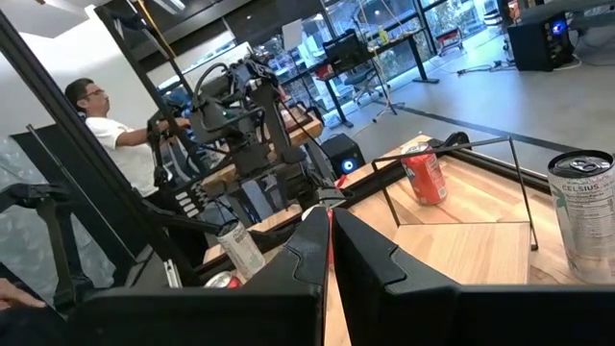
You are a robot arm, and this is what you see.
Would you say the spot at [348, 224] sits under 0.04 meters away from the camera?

No

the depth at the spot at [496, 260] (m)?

0.37 meters

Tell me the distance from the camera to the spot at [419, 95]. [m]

3.38 meters

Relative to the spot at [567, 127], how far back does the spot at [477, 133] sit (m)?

0.39 meters

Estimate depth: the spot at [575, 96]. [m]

2.14 meters

